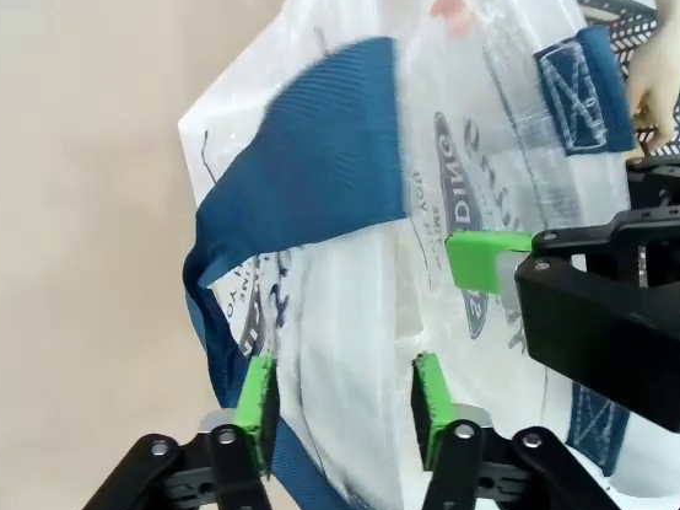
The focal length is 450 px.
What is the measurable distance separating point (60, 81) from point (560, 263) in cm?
39.0

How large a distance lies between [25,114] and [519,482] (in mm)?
414

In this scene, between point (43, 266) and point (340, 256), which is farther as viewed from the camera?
point (43, 266)

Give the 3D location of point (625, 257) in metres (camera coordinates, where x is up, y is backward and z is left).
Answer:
(0.000, -0.109, -0.081)

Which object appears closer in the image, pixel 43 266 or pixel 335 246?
pixel 335 246

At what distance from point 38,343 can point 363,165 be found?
0.343 meters

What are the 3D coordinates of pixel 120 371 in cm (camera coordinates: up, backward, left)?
(-9.9, -34.5, 19.0)

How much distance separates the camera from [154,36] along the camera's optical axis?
13.34 inches

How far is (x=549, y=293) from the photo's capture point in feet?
0.344

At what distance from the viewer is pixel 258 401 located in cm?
12.1

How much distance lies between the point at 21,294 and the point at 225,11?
1.005 feet

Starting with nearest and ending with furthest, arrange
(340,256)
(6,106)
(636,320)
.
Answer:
(636,320)
(340,256)
(6,106)

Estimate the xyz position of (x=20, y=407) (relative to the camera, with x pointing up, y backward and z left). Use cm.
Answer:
(-13.0, -30.7, 28.5)

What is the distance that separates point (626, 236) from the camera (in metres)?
0.107

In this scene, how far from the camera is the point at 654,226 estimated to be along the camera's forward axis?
101mm

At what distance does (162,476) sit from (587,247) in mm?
126

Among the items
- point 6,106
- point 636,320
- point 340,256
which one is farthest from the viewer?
point 6,106

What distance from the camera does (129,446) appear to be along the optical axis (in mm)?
345

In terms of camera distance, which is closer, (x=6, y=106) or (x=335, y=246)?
(x=335, y=246)

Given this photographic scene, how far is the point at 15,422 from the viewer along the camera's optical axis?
0.999ft

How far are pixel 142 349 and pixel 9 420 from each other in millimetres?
153

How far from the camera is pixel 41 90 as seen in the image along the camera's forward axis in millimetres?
304

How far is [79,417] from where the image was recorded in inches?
12.96
